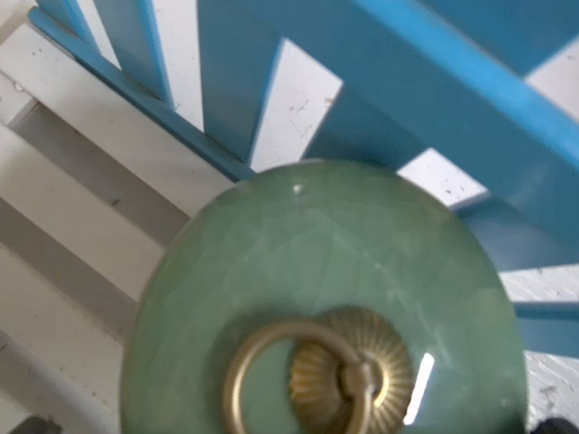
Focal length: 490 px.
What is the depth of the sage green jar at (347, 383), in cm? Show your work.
Physical size ≈ 7.6 cm
Edges: (122, 383), (525, 383)
Apparent size = 525 - 122 = 403 px
Distance from the camera = focal length × physical size / apparent size = 490 × 7.6 / 403 = 9.2 cm
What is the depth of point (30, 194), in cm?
17.0
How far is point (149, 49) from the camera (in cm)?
14.9
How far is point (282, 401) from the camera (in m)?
0.083
